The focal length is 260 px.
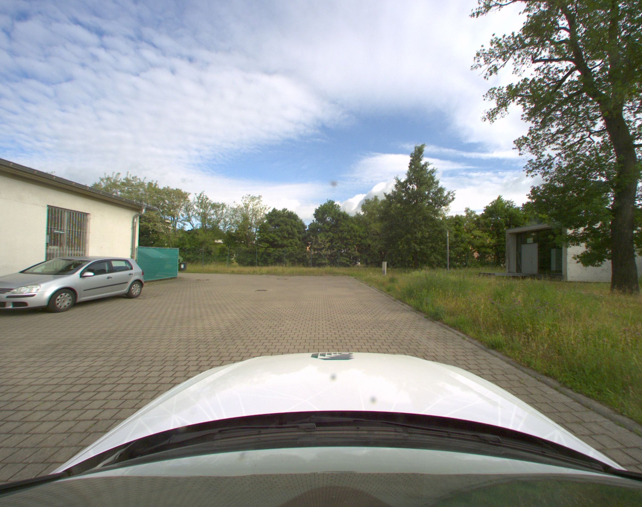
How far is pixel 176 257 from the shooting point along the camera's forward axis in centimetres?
1683

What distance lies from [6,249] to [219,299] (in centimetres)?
631

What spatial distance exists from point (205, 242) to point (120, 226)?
29728 mm

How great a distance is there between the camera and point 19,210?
8477mm

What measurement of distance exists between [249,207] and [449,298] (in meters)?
40.4

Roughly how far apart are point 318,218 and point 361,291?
30.5 m

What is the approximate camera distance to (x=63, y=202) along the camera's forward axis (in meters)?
9.88

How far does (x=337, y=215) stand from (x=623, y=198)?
33.8m

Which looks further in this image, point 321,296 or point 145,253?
point 145,253

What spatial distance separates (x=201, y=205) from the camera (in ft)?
131

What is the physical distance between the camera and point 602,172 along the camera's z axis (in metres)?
10.9

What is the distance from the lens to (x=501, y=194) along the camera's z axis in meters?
43.6

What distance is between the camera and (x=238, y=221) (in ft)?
139

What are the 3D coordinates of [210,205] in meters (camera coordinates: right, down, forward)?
(-18.27, -7.85, 43.15)

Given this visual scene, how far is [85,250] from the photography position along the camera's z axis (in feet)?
35.8

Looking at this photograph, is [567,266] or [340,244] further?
[340,244]

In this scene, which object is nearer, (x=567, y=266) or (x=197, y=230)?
(x=567, y=266)

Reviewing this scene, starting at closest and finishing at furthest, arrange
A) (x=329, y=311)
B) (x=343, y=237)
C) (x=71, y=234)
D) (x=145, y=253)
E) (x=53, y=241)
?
(x=329, y=311) < (x=53, y=241) < (x=71, y=234) < (x=145, y=253) < (x=343, y=237)

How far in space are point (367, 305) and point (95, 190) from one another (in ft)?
38.1

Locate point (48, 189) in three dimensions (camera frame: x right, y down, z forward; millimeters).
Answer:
(-9588, -2209, 9324)

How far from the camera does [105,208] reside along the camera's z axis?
11.7m

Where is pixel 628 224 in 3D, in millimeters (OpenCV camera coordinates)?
(11909, -1092, 9536)

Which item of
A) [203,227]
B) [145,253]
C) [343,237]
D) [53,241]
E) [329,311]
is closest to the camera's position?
[329,311]
